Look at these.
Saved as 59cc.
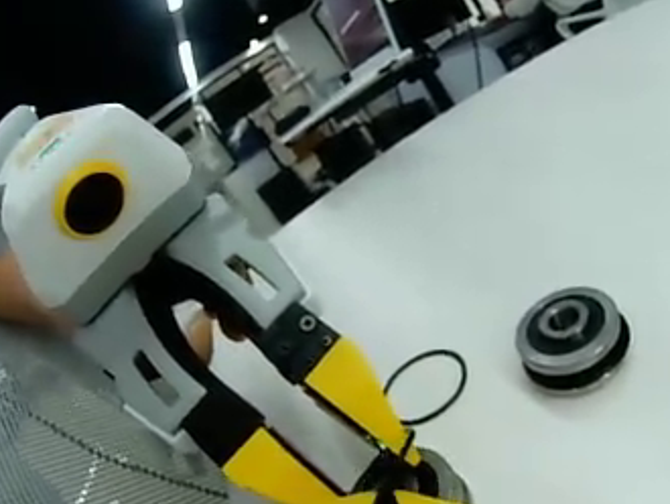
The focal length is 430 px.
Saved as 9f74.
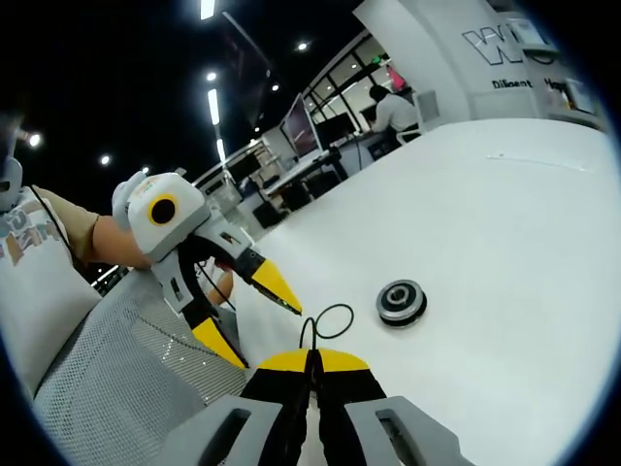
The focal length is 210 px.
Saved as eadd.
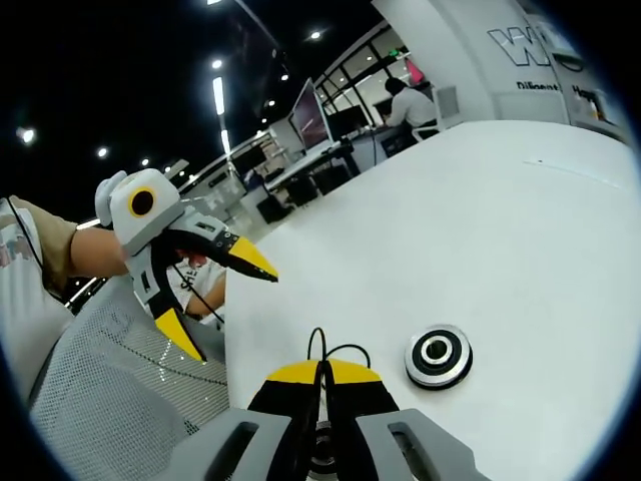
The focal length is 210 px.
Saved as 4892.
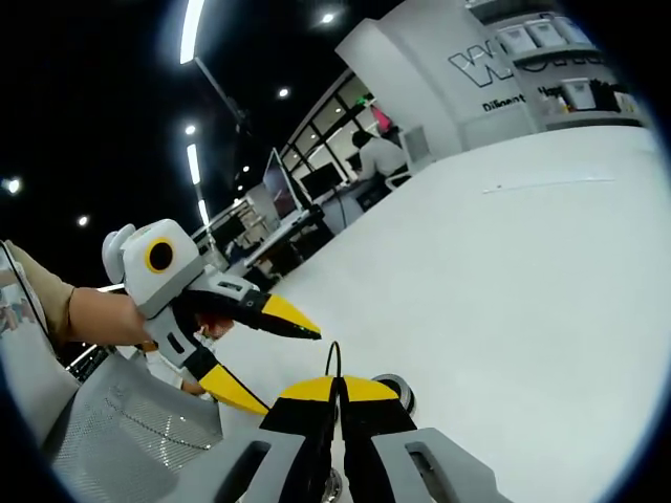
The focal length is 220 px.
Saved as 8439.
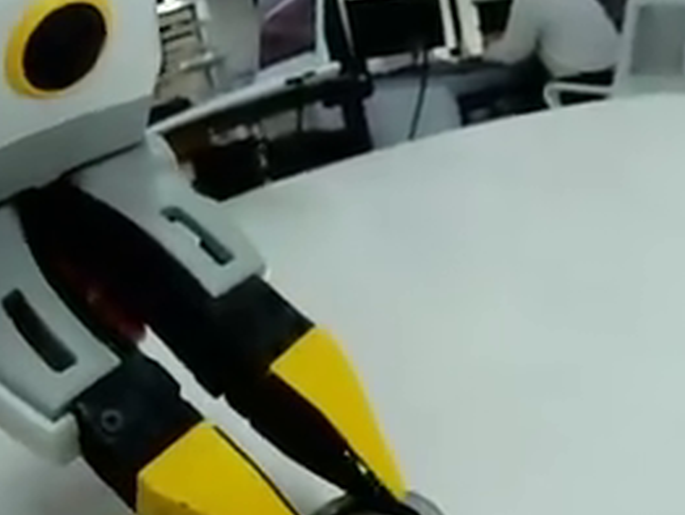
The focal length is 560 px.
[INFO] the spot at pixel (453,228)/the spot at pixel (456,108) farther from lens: The spot at pixel (456,108)
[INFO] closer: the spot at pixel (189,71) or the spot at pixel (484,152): The spot at pixel (484,152)
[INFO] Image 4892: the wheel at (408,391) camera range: 127 millimeters
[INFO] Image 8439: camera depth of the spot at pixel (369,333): 255 millimeters
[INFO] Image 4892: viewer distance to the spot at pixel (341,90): 2719 millimeters
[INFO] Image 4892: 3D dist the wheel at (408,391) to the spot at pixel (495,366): 66 millimeters
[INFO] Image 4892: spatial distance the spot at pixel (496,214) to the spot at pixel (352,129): 3612 millimeters
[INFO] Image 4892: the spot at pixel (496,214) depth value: 270 millimeters
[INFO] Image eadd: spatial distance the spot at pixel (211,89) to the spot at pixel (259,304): 3339 millimeters
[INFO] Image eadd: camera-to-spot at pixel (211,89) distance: 2027 millimeters
